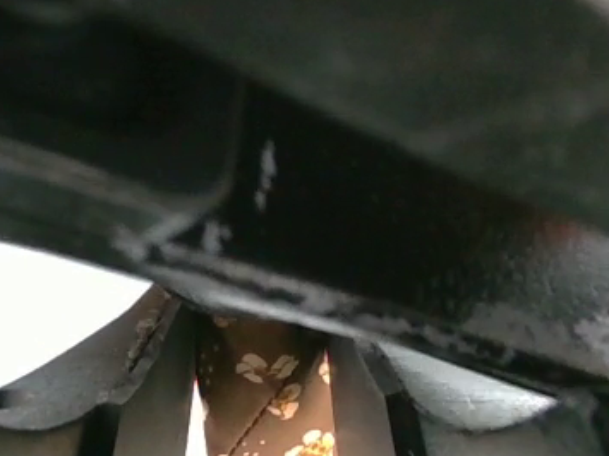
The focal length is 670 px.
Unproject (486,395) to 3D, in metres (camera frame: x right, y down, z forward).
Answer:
(0.020, 0.018, 0.072)

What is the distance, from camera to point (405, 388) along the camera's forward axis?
7.7 centimetres

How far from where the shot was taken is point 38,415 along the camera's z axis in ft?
0.20

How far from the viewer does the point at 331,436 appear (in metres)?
0.15

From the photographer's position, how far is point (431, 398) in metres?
0.07

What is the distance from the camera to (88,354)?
86mm

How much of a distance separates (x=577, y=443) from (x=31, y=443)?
37 mm

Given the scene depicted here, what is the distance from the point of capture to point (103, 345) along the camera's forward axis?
0.292 feet

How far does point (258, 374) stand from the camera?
0.14 meters

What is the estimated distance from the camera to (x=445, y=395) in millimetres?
72

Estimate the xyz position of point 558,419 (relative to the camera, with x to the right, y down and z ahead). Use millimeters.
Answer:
(15, 11, 39)

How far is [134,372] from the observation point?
0.274 feet

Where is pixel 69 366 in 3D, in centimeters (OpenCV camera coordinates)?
(-3.0, 1.8, 8.1)
